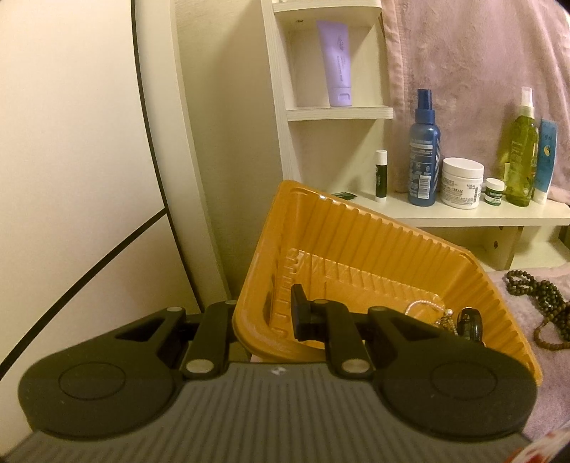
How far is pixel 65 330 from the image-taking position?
0.657ft

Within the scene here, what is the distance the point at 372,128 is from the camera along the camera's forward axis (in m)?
0.348

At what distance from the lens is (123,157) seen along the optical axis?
0.310 metres

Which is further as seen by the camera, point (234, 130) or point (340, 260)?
point (234, 130)

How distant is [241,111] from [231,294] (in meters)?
0.364

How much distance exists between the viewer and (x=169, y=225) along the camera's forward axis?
0.417 metres

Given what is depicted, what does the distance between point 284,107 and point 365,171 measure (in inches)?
6.71

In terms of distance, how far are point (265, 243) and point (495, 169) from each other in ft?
1.299

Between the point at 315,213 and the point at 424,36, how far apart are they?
0.299 metres

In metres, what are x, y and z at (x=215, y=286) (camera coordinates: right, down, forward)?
(-0.118, 0.113, 0.476)

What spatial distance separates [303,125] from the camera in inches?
14.10

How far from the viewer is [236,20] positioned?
302 millimetres

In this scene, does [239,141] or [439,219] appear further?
[239,141]

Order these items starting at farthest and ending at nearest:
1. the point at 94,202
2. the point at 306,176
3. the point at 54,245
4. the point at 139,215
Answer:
the point at 306,176 → the point at 139,215 → the point at 94,202 → the point at 54,245

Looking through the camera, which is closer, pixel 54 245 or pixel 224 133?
pixel 54 245

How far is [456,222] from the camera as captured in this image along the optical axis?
0.287 m

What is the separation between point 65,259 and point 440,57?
1.739ft

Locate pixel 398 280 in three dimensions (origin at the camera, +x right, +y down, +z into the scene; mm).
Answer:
(146, 67, 298)

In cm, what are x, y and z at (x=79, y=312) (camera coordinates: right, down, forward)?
(-22.5, 9.8, 22.6)

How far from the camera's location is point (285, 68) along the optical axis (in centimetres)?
27.6

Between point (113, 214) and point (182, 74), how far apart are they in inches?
9.18

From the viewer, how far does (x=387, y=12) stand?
25.1cm

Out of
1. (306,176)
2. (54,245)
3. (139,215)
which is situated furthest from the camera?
(306,176)
